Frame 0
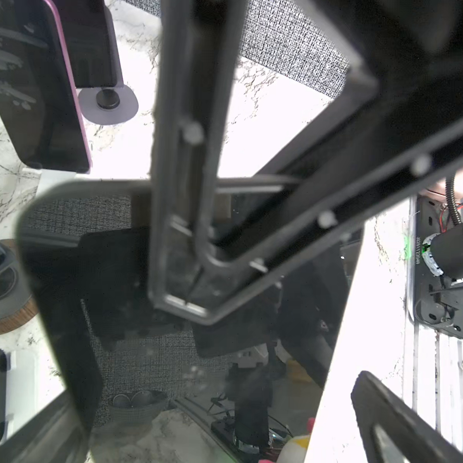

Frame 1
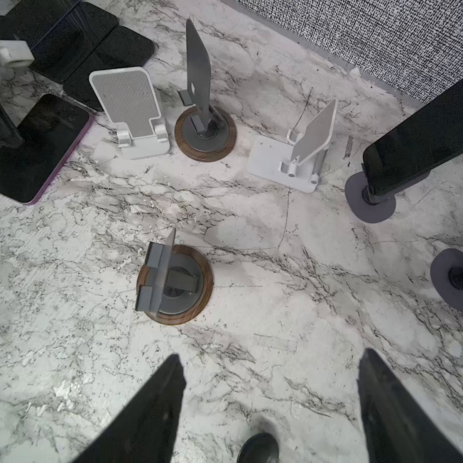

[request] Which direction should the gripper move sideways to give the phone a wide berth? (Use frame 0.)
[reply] right
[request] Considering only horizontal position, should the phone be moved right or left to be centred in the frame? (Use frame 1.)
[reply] right
